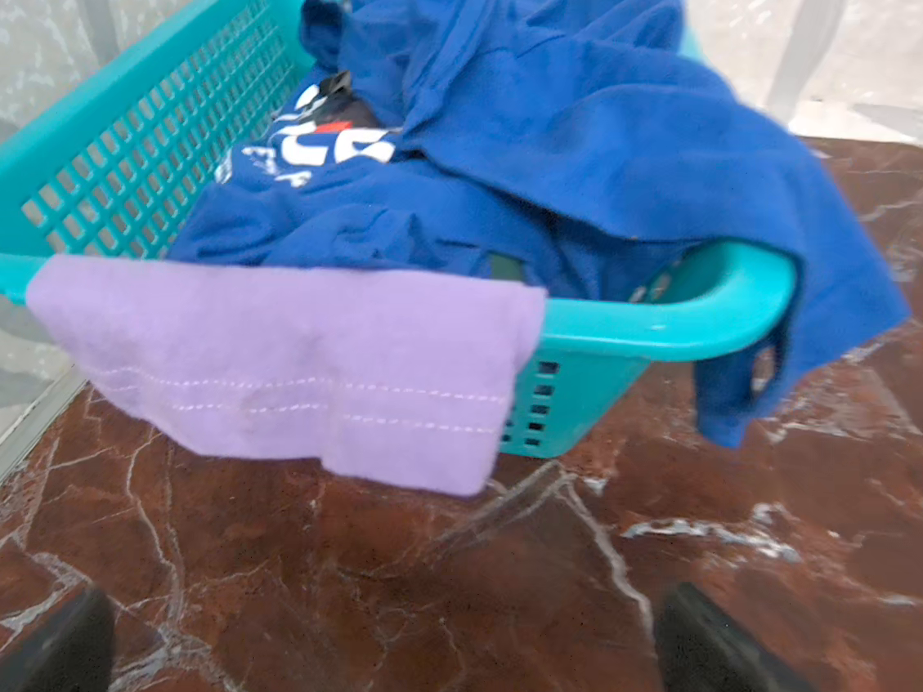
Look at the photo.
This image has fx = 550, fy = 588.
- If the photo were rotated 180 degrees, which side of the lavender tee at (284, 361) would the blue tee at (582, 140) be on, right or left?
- Left
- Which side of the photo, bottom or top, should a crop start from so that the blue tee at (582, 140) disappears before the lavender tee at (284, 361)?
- Top
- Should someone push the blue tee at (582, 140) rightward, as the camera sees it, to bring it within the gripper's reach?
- No
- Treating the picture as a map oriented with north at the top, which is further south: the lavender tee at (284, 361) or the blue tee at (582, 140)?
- The lavender tee
